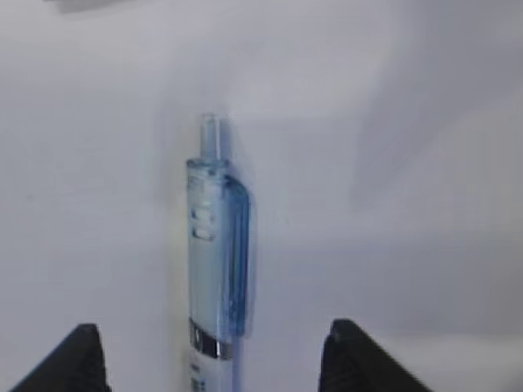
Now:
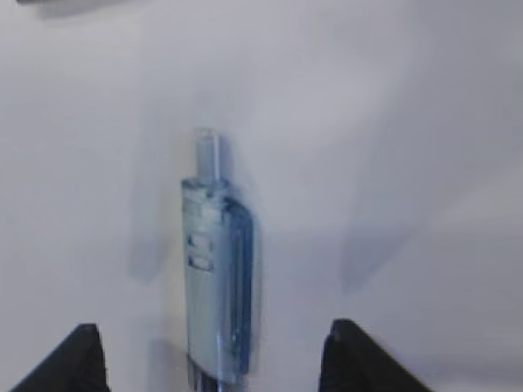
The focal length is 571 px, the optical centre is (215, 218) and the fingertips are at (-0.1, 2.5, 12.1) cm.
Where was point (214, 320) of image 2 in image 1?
[214, 285]
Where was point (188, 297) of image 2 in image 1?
[190, 266]
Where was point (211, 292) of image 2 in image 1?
[212, 260]
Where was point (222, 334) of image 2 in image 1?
[221, 298]
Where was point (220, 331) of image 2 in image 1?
[219, 295]
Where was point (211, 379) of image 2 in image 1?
[211, 339]
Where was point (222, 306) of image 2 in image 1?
[221, 272]
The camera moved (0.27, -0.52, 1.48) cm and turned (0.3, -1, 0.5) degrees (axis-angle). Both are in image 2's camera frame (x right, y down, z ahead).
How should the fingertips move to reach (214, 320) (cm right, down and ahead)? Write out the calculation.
In image 1: (214, 285)
Lens distortion: small
With the camera's turn undone = (214, 285) rotated by (-0.3, 1, -0.5) degrees = (225, 288)
Shift in y = 288 − 320 = -32 px
Pixels from centre = 288 − 218 = 70 px
Depth = (focal length × move down − pixels from centre × move ahead) / shift = (571 × (-0.52) − 70 × 1.48) / (-32) = (-296.92 − 103.6) / (-32) = -400.52 / (-32) = 12.5 cm
Right of the camera = (x − centre x) × depth / focal length = (214 − 215) × 12.5 / 571 = 0.0 cm
Down from the camera = (y − centre y) × depth / focal length = (320 − 218) × 12.5 / 571 = 2.2 cm
From the fingertips = (right, down, depth) − fingertips = (0.0, 2.2, 12.5) − (-0.1, 2.5, 12.1) = (0.1, -0.3, 0.4) cm
Between the fingers? yes
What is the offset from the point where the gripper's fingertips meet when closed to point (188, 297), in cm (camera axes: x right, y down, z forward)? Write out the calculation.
In image 1: (190, 266)
Lens distortion: small
With the camera's turn undone = (190, 266) rotated by (-0.3, 1, -0.5) degrees = (200, 269)
Shift in y = 269 − 297 = -28 px
Pixels from centre = 269 − 218 = 51 px
Depth = (focal length × move down − pixels from centre × move ahead) / shift = (571 × (-0.52) − 51 × 1.48) / (-28) = (-296.92 − 75.48) / (-28) = -372.4 / (-28) = 13.3 cm
Right of the camera = (x − centre x) × depth / focal length = (188 − 215) × 13.3 / 571 = -0.6 cm
Down from the camera = (y − centre y) × depth / focal length = (297 − 218) × 13.3 / 571 = 1.8 cm
From the fingertips = (right, down, depth) − fingertips = (-0.6, 1.8, 13.3) − (-0.1, 2.5, 12.1) = (-0.5, -0.7, 1.2) cm
Between the fingers? maybe
